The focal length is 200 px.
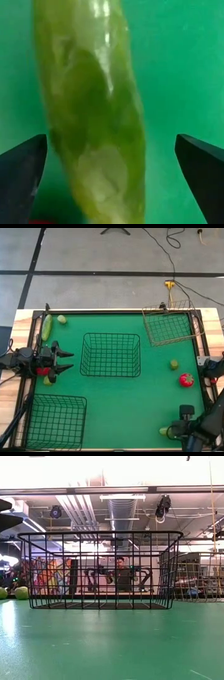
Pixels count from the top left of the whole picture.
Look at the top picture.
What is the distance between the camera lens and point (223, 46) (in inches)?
4.89

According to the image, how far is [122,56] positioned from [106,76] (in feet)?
0.06

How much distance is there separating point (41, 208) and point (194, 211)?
116mm

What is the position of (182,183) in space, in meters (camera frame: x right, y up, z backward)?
(0.051, -0.052, -0.149)

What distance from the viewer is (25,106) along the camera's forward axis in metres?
0.12

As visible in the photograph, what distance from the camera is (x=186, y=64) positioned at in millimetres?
125

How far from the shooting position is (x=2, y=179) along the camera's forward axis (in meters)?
0.06

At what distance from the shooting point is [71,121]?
0.10 m

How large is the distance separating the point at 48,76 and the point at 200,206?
0.303ft

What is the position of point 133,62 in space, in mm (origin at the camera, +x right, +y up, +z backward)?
(13, 30, -122)

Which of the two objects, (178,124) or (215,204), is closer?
(215,204)

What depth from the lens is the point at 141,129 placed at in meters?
0.12

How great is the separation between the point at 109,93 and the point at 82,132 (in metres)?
0.02

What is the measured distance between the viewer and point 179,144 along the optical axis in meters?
0.11

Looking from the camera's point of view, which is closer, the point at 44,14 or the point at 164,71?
the point at 44,14

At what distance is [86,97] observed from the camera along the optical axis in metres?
0.10

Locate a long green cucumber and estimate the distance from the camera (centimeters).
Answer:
(92, 112), 9.9 centimeters

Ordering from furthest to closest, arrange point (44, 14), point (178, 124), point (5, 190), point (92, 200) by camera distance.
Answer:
point (178, 124) > point (92, 200) > point (44, 14) > point (5, 190)
